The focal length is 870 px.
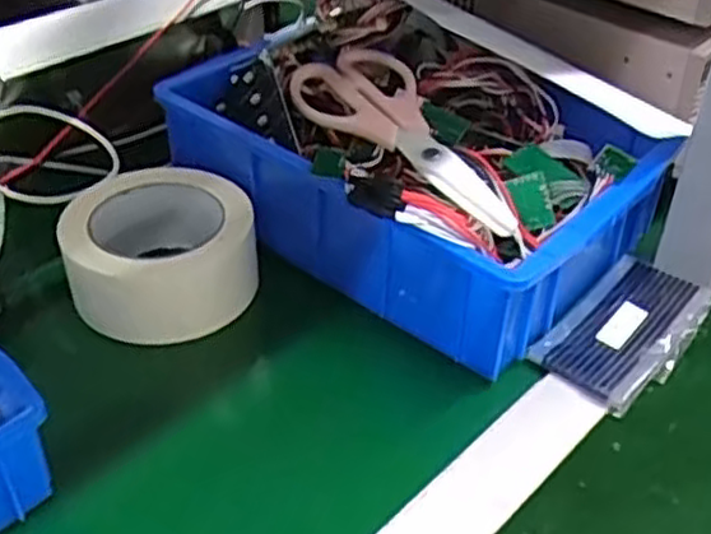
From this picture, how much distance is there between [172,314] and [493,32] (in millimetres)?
297

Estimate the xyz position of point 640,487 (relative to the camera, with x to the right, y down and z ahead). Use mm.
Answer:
(144, 111, 427)

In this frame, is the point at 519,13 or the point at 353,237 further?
the point at 519,13

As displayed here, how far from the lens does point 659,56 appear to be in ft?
1.941

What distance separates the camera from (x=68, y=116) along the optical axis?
561mm

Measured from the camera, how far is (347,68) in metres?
0.558

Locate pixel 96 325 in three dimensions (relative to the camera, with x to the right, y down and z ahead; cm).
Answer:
(-15.1, 3.4, 51.6)

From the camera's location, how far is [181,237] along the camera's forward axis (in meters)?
0.573

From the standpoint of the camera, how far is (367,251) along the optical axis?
0.499m

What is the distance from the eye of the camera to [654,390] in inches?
18.69

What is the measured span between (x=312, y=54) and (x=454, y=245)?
223 millimetres

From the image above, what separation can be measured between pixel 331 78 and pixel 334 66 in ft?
0.080

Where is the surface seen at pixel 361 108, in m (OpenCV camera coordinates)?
(0.004, -0.095, 0.528)

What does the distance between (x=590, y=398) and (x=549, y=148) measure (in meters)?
0.151

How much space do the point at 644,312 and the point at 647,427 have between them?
0.079m

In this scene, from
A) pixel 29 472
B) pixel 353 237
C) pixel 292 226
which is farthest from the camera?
pixel 292 226

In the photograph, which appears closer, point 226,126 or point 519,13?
point 226,126

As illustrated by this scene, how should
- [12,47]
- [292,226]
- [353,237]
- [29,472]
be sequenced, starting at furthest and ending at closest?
1. [12,47]
2. [292,226]
3. [353,237]
4. [29,472]

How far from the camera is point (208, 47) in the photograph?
647 millimetres

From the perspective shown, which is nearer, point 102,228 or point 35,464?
point 35,464

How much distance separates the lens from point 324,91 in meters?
0.552

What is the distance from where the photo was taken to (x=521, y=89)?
1.747ft

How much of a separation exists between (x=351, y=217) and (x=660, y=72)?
26.8 cm
